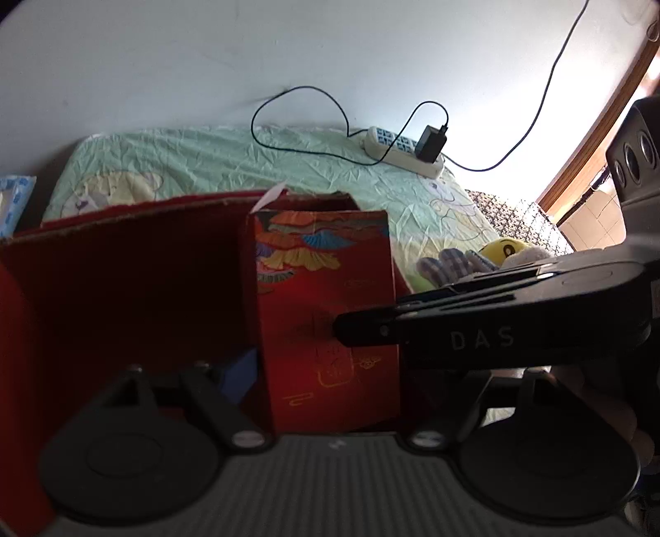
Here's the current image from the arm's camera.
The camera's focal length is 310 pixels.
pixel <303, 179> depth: 18.4 in
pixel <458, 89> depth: 24.5 in
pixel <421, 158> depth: 22.5 in
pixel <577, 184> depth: 46.1 in
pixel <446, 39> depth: 19.3 in
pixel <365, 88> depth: 21.7 in
